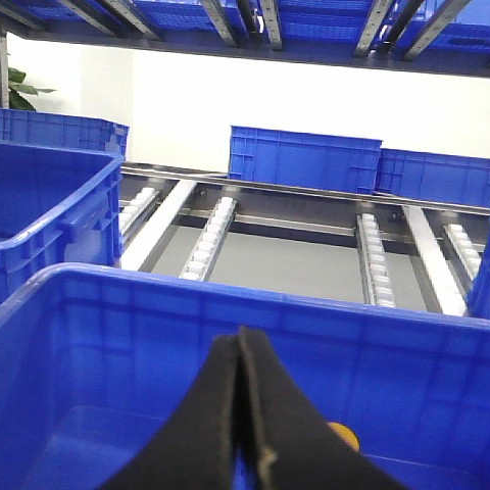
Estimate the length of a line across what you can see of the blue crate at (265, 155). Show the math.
Real size ≈ 42.8 cm
Edges: (230, 151), (376, 167)
Apparent size = √((376 - 230)² + (167 - 151)²) = 147 px
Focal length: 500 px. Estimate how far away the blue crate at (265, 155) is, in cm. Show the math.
Distance from the camera = focal length × real size / apparent size = 500 × 42.8 / 147 = 145.6 cm
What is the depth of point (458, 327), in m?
0.410
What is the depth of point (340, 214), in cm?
110.8
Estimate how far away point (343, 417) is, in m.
0.464
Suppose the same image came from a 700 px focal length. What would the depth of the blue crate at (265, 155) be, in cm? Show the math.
Distance from the camera = focal length × real size / apparent size = 700 × 42.8 / 147 = 203.8 cm
